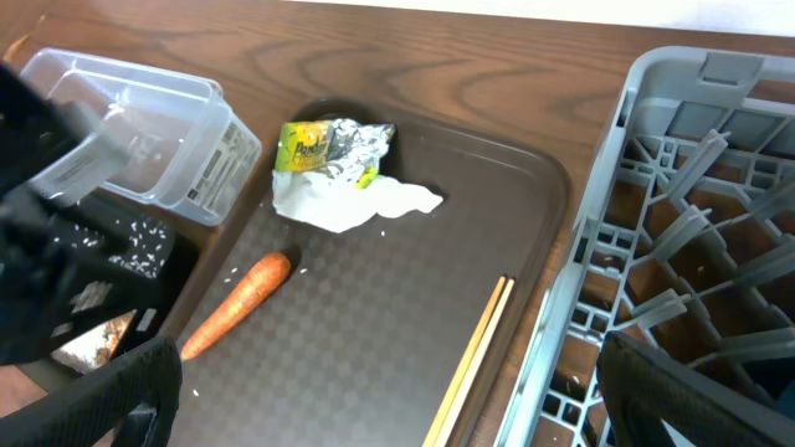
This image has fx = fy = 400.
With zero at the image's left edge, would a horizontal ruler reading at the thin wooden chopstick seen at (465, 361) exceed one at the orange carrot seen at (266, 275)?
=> yes
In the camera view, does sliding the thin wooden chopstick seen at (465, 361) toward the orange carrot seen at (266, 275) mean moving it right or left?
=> left
